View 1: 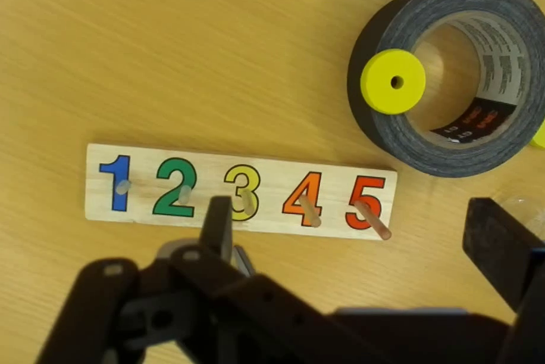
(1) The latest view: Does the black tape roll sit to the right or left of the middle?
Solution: right
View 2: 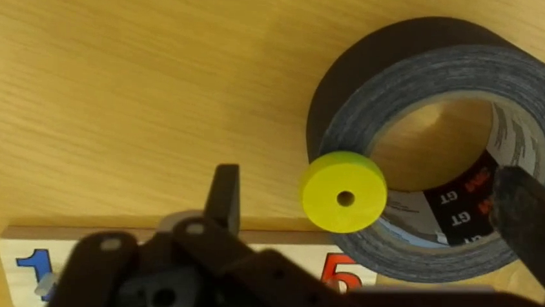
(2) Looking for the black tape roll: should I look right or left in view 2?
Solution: right
